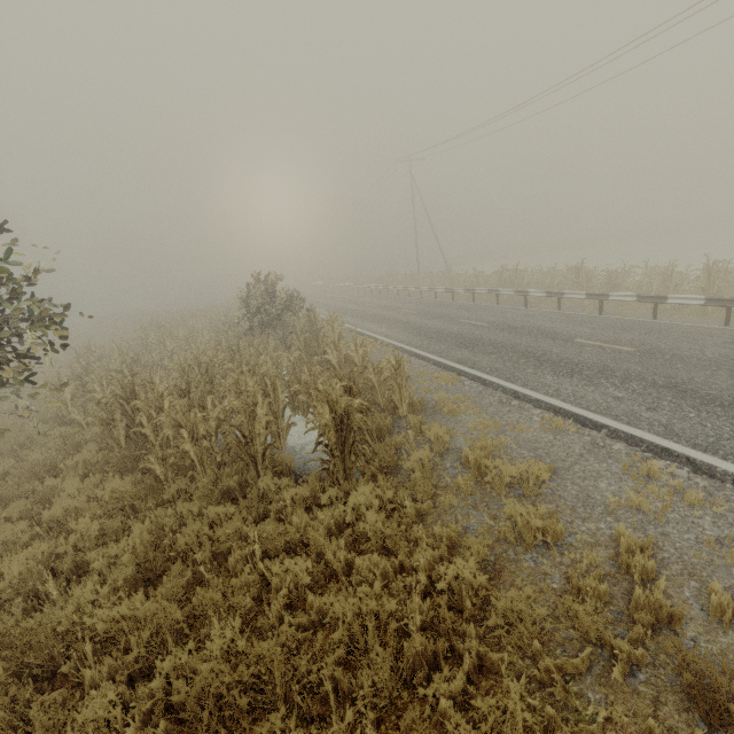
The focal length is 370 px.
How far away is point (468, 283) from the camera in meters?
25.0

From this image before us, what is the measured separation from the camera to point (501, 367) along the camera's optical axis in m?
9.93

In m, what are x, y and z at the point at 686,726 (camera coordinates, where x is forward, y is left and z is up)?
(2.69, -2.34, -2.63)

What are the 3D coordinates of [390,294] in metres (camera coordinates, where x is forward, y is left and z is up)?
(32.84, -2.10, 6.52)

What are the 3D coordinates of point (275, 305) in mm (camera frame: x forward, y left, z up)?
(15508, 3853, 2593)

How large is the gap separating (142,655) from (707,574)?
18.8 feet

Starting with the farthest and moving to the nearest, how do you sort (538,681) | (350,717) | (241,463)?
(241,463) > (538,681) > (350,717)

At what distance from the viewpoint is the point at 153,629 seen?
12.1 ft

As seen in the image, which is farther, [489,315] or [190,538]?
[489,315]

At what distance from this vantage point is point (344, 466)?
607 centimetres

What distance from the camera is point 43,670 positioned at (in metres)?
3.88

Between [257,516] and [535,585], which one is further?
[257,516]

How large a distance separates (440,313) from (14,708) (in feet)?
58.2

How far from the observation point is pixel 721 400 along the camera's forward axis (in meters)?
6.48

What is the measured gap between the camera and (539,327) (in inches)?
517

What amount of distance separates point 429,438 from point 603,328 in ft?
27.5

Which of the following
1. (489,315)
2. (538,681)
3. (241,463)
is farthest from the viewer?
(489,315)

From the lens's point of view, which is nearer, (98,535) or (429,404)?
(98,535)

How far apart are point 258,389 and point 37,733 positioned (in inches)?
209

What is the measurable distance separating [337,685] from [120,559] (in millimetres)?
3232

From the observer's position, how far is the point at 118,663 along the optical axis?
3584 millimetres
